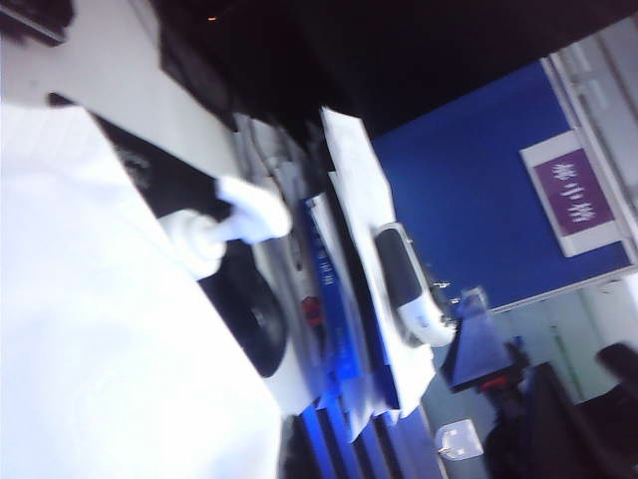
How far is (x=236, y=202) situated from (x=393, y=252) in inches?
16.40

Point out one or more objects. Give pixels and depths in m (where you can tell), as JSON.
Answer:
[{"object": "tissue", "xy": [101, 330]}, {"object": "switch", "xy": [230, 223], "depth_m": 0.176}]

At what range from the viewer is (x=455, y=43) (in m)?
0.601

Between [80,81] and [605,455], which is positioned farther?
[80,81]

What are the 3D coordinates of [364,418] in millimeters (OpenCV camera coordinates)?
(46, 223, 569)

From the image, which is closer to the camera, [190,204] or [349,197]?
[190,204]

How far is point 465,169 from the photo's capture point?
2.429 feet

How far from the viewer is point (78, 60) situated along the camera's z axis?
364 millimetres

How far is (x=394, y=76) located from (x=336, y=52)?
0.098 m

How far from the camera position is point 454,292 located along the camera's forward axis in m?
0.736

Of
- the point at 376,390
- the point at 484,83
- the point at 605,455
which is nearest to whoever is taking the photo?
the point at 605,455

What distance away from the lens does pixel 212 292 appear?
16.34 inches

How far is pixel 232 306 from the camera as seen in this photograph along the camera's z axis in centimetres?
41.6

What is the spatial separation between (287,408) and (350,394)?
0.096 m

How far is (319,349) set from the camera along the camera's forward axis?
22.48 inches

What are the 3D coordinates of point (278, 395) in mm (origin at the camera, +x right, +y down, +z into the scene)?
(-50, 158, 462)

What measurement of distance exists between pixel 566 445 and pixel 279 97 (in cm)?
53.6

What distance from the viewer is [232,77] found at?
0.631 m
